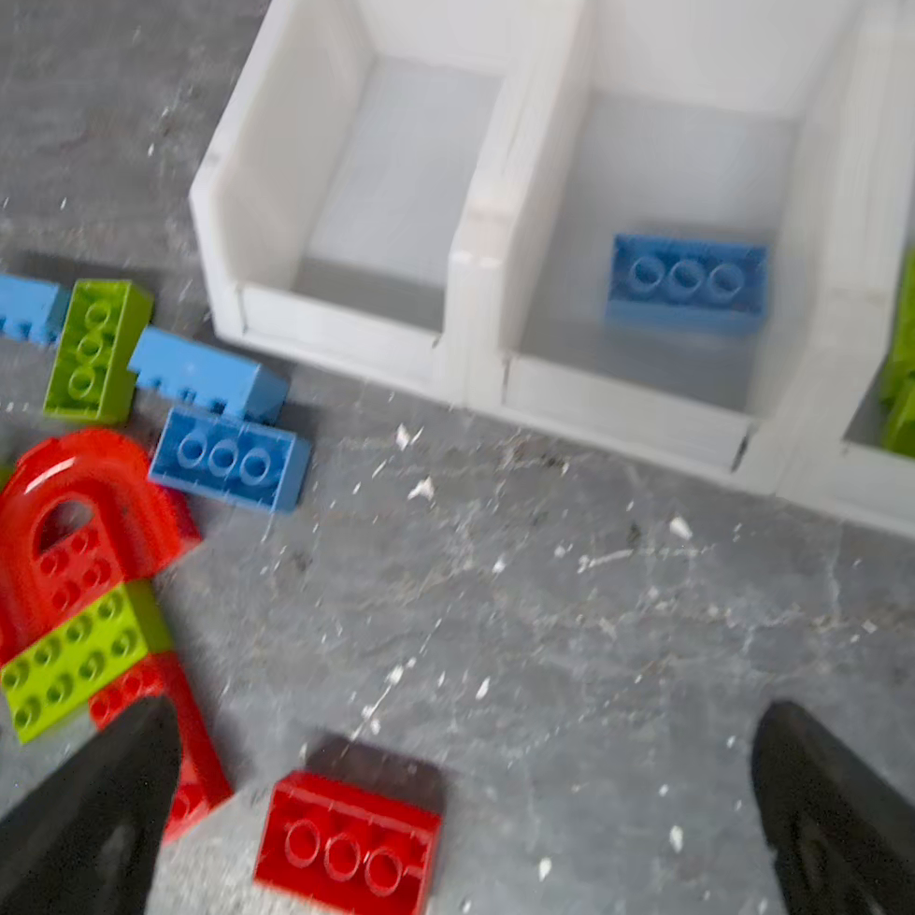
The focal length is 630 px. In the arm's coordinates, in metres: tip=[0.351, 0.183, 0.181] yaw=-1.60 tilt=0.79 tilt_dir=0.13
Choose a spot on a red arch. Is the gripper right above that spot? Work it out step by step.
Red arch: pixel (75, 528)
Going straight down, the gripper lands at: (529, 634)
Error right in the picture ~ -0.216 m
Error up in the picture ~ 0.044 m
Picture right, in the arm's axes = (cos(yaw), sin(yaw)) = (cos(-1.60), sin(-1.60)) = (-0.029, -1.000)
Picture up, in the arm's axes = (-sin(yaw), cos(yaw)) = (1.000, -0.029)
Move = error right * picture right + error up * picture up = -0.216 * (-0.029, -1.000) + 0.044 * (1.000, -0.029) = (0.050, 0.215) m
Goal = tip + move = (0.351, 0.183) + (0.050, 0.215) = (0.401, 0.398) m
Distance to move = sqrt(0.050**2 + 0.215**2) = 0.221 m
Lined up (within 0.02 m)? 0.221 >= 0.02, so no
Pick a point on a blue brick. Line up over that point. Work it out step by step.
Blue brick: pixel (686, 280)
Going straight down, the gripper lands at: (529, 634)
Error right in the picture ~ 0.072 m
Error up in the picture ~ 0.133 m
Picture right, in the arm's axes = (cos(yaw), sin(yaw)) = (cos(-1.60), sin(-1.60)) = (-0.029, -1.000)
Picture up, in the arm's axes = (-sin(yaw), cos(yaw)) = (1.000, -0.029)
Move = error right * picture right + error up * picture up = 0.072 * (-0.029, -1.000) + 0.133 * (1.000, -0.029) = (0.131, -0.076) m
Goal = tip + move = (0.351, 0.183) + (0.131, -0.076) = (0.482, 0.107) m
Distance to move = sqrt(0.131**2 + (-0.076)**2) = 0.151 m
Lined up already (within 0.02 m)? 0.151 >= 0.02, so no
